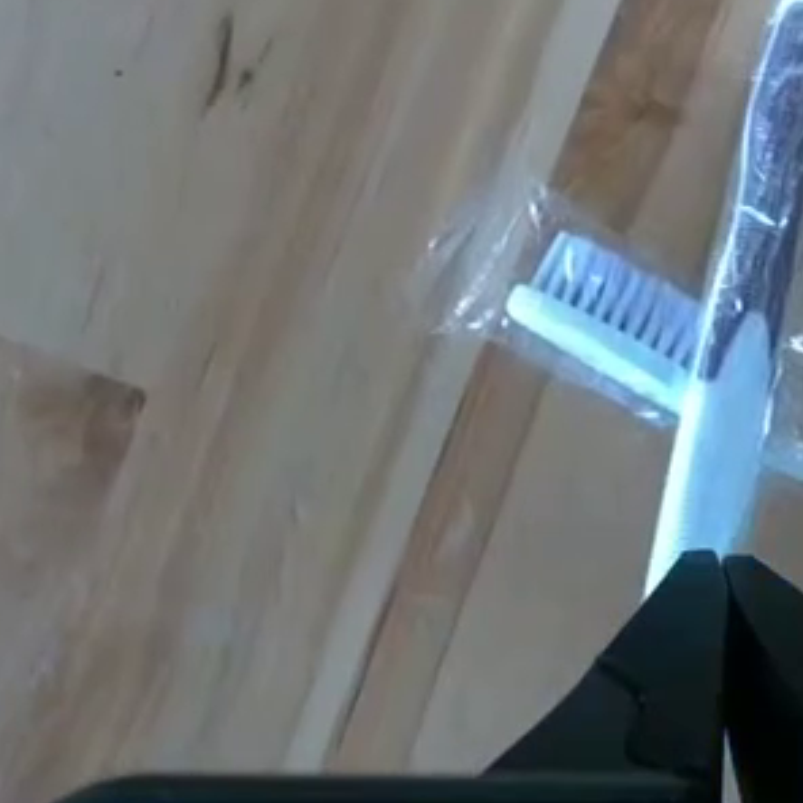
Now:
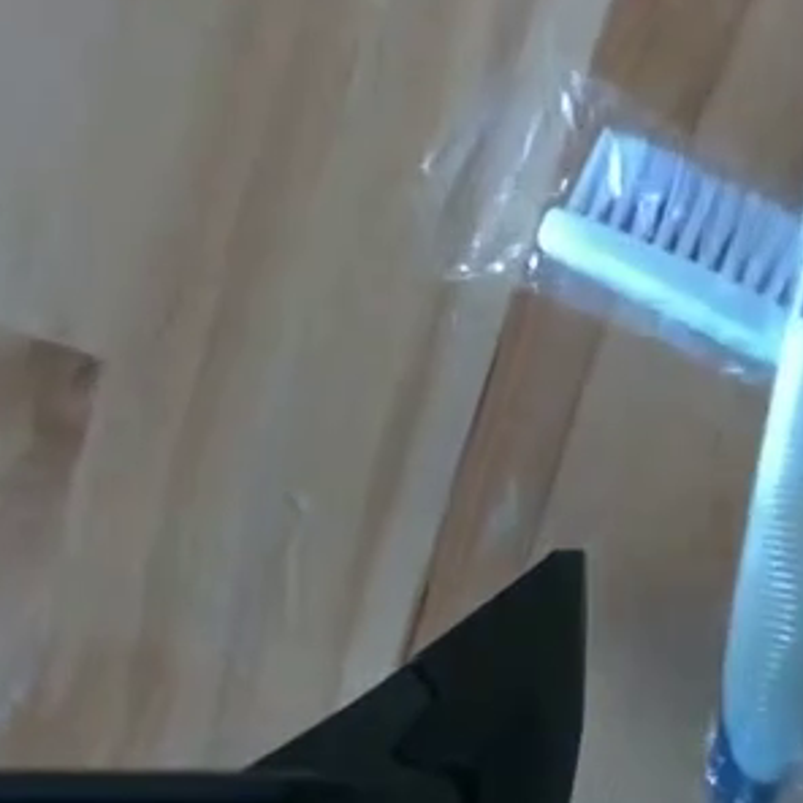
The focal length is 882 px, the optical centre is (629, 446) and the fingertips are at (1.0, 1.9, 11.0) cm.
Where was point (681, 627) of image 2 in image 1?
[594, 620]
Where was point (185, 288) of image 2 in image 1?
[222, 337]
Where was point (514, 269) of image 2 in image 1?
[487, 327]
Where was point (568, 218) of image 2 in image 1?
[530, 292]
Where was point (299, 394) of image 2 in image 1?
[307, 422]
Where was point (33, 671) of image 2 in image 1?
[60, 647]
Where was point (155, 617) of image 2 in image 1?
[169, 603]
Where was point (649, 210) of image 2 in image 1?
[592, 289]
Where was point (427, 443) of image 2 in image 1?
[406, 465]
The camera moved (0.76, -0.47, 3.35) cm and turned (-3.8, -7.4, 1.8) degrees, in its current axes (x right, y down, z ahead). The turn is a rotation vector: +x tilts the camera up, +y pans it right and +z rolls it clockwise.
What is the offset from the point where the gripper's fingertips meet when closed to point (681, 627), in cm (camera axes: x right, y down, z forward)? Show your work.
Match in image 1: (594, 620)
Lens distortion: small
Corrected for the turn = (594, 620) rotated by (3.8, 7.4, -1.8) degrees = (712, 560)
Shift in y = 560 - 627 = -67 px
Pixels from centre = 560 - 446 = 114 px
Depth = (focal length × move down - pixels from centre × move ahead) / shift = (882 × (-0.47) - 114 × 3.35) / (-67) = (-414.54 - 381.9) / (-67) = -796.44 / (-67) = 11.9 cm
Right of the camera = (x - centre x) × depth / focal length = (681 - 629) × 11.9 / 882 = 0.7 cm
Down from the camera = (y - centre y) × depth / focal length = (627 - 446) × 11.9 / 882 = 2.4 cm
From the fingertips = (right, down, depth) - fingertips = (0.7, 2.4, 11.9) - (1.0, 1.9, 11.0) = (-0.3, 0.5, 0.9) cm
Between the fingers? maybe
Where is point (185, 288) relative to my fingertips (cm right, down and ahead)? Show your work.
Match in image 1: (222, 337)
Lens distortion: small
Corrected for the turn = (222, 337) rotated by (3.8, 7.4, -1.8) degrees = (346, 295)
Shift in x = 346 - 185 = 161 px
Pixels from centre = 346 - 629 = -283 px
Depth = (focal length × move right - pixels from centre × move ahead) / shift = (882 × 0.76 - (-283) × 3.35) / 161 = (670.32 - (-948.05)) / 161 = 1618.37 / 161 = 10.1 cm
Right of the camera = (x - centre x) × depth / focal length = (185 - 629) × 10.1 / 882 = -5.1 cm
Down from the camera = (y - centre y) × depth / focal length = (288 - 446) × 10.1 / 882 = -1.8 cm
From the fingertips = (right, down, depth) - fingertips = (-5.1, -1.8, 10.1) - (1.0, 1.9, 11.0) = (-6.1, -3.7, -0.9) cm
Between the fingers? no
